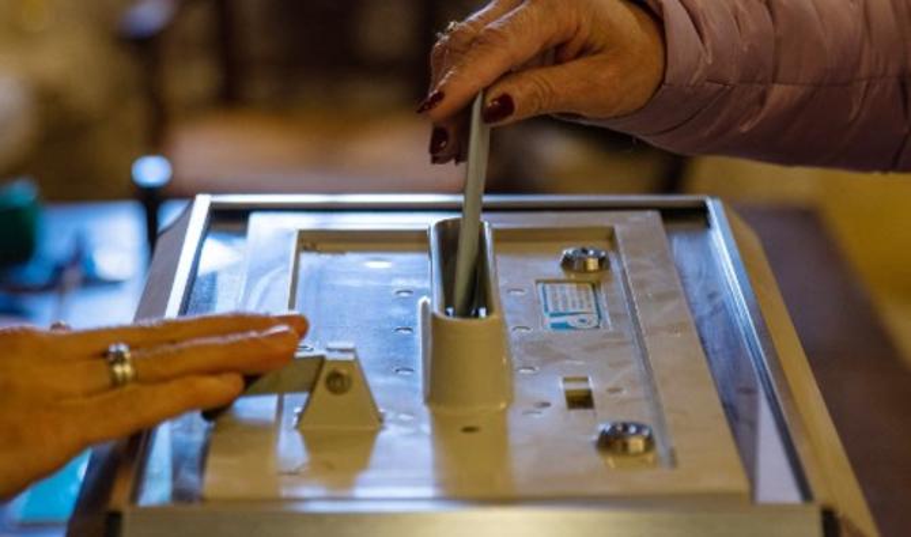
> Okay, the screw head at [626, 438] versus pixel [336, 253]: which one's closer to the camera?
screw head at [626, 438]
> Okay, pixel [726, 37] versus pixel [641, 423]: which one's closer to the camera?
pixel [641, 423]
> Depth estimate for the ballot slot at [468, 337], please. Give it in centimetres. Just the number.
109.8
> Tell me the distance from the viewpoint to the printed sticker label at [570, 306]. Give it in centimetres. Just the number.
120.8
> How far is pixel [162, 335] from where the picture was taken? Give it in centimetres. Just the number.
111.6
